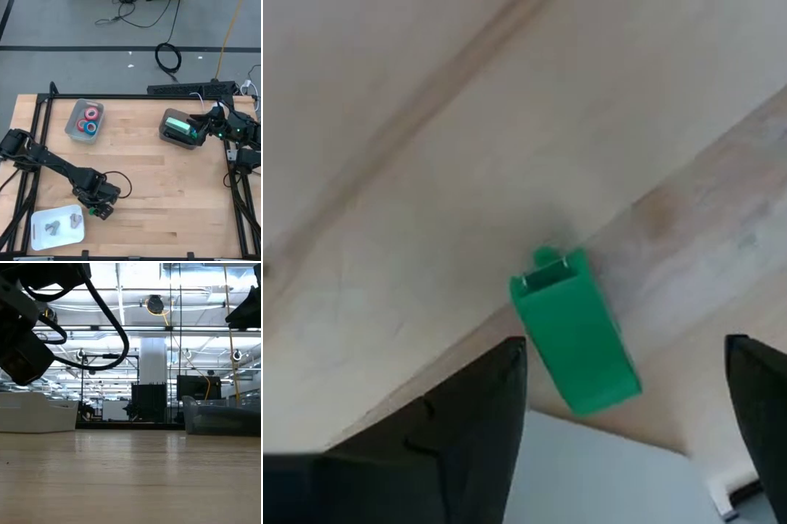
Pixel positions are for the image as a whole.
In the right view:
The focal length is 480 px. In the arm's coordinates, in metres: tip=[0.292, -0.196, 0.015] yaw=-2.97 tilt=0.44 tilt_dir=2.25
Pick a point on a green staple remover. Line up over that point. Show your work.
Green staple remover: at (576, 337)
Going straight down, the gripper lands at: (623, 348)
Error right in the picture ≈ -0.011 m
Error up in the picture ≈ 0.005 m
Picture right, in the arm's axes = (cos(yaw), sin(yaw)) = (cos(-2.97), sin(-2.97)) = (-0.985, -0.171)
Picture up, in the arm's axes = (-sin(yaw), cos(yaw)) = (0.171, -0.985)
Move = error right × picture right + error up × picture up = -0.011 × (-0.985, -0.171) + 0.005 × (0.171, -0.985) = (0.012, -0.003) m
New position = tip + move = (0.292, -0.196) + (0.012, -0.003) = (0.304, -0.199) m
Distance to move = √(0.012² + (-0.003)²) = 0.012 m
Lined up to begin with (within 0.02 m)? 0.012 < 0.02, so yes
